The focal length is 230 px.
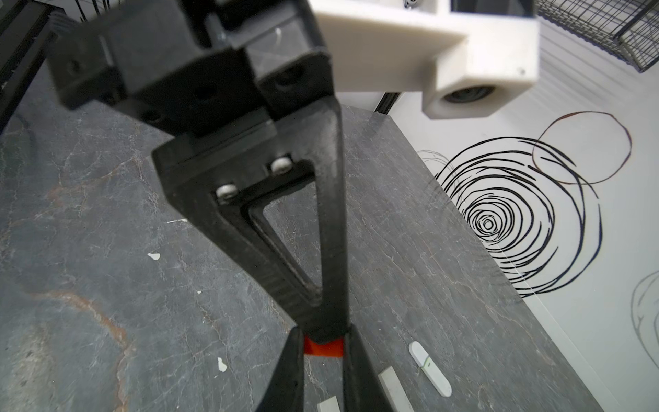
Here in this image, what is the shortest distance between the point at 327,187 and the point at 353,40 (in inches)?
1.86

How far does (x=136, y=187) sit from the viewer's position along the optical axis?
260 mm

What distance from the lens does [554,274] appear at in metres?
0.430

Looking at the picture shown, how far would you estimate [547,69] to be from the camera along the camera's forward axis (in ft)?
1.440

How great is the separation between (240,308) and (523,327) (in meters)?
0.453

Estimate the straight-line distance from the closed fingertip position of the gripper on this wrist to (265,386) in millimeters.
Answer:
155

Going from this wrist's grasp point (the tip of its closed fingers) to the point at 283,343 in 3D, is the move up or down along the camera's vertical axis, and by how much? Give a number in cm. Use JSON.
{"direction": "down", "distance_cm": 7.7}

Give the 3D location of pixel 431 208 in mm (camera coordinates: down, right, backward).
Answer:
(7, 229, -486)

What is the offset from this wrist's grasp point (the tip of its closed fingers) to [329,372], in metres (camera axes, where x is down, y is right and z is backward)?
(0.105, 0.006, -0.135)

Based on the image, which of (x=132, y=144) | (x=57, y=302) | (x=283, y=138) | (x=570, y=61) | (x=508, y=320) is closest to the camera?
(x=283, y=138)

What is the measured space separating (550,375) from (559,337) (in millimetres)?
111

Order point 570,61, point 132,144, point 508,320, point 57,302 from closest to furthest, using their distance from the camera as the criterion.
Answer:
1. point 57,302
2. point 132,144
3. point 508,320
4. point 570,61

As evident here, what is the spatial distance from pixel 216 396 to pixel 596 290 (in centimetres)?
58.6

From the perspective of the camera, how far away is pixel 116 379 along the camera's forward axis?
170mm

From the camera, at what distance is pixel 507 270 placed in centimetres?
48.6

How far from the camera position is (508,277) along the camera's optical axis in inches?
18.98

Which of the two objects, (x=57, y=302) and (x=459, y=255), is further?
(x=459, y=255)

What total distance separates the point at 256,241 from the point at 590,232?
1.887 feet

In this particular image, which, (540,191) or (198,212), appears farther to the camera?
(540,191)

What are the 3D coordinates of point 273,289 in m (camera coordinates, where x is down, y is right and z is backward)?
(0.029, -0.018, -0.085)

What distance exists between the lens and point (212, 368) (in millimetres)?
195

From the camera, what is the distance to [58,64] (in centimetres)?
5.4

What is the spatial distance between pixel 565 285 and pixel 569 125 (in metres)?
0.270

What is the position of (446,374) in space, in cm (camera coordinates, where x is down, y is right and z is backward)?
(19.2, 15.0, -27.9)

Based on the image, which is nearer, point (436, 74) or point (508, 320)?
point (436, 74)

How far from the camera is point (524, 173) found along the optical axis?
18.42 inches

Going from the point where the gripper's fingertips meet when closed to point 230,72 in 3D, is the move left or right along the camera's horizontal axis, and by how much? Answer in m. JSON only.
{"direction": "left", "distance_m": 0.025}
